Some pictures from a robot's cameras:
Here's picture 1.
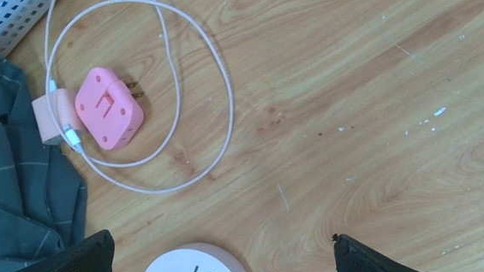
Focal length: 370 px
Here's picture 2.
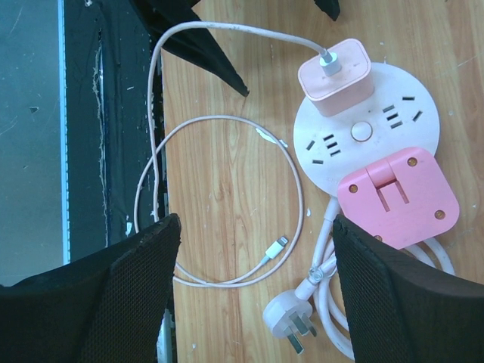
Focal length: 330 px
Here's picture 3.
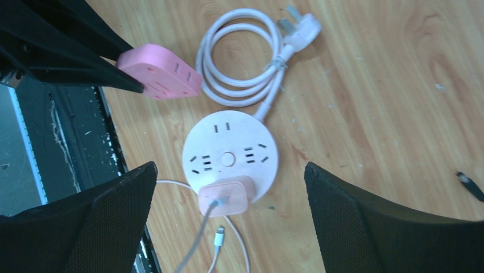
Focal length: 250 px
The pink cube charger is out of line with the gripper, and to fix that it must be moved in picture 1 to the right.
